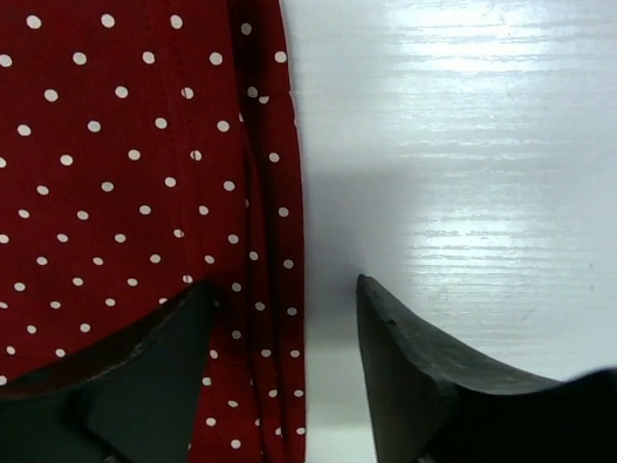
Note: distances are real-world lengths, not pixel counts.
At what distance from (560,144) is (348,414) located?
4.39 inches

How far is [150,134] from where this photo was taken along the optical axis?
0.429 ft

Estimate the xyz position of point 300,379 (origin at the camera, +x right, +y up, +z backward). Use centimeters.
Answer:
(-0.3, -5.0, -15.8)

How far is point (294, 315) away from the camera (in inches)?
5.90

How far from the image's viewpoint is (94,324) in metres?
0.152

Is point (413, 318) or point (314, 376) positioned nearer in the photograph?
point (413, 318)

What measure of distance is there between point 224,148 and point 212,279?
41mm

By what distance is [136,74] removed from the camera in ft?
0.412

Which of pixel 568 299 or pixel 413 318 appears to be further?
pixel 568 299

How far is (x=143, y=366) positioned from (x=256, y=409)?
0.274 feet

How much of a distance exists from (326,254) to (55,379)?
8.8 centimetres

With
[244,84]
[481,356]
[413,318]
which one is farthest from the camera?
[244,84]

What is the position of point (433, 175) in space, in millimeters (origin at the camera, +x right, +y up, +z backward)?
(37, 16, -137)

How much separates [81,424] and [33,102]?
10.3 centimetres

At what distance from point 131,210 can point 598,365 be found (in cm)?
15.9

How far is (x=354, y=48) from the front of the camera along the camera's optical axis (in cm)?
12.6

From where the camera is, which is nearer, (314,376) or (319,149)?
(319,149)

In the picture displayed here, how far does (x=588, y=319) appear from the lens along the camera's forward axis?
0.149m

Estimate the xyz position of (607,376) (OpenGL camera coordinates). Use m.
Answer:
(0.022, -0.011, -0.035)

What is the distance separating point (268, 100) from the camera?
0.128 meters

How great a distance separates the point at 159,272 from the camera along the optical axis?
14.6 cm

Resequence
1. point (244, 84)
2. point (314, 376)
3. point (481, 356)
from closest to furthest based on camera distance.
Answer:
point (481, 356)
point (244, 84)
point (314, 376)

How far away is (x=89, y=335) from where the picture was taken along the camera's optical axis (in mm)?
153
